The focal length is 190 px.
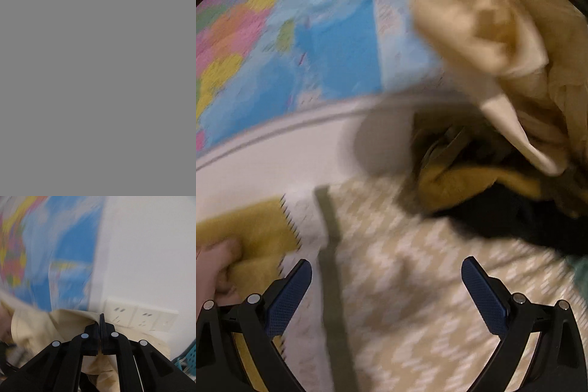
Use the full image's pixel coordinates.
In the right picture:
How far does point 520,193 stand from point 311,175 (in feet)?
0.813

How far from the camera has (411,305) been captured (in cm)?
15.4

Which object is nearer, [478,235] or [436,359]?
[436,359]

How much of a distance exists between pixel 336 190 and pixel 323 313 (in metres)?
0.149

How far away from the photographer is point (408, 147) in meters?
0.226

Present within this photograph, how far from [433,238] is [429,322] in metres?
0.102

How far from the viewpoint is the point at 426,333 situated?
12.9cm

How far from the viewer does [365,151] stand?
0.212 meters

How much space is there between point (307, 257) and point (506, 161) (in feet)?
0.866

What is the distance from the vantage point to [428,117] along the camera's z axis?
0.208 metres

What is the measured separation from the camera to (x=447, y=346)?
0.116 m

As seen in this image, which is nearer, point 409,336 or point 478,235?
point 409,336

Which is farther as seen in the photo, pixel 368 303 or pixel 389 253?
pixel 389 253

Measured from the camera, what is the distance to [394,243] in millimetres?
213

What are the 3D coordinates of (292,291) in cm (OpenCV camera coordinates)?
(-5.0, 4.8, 7.5)

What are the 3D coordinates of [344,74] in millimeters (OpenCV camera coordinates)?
(-52, -139, 173)

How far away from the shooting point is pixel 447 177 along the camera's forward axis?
20.2 centimetres
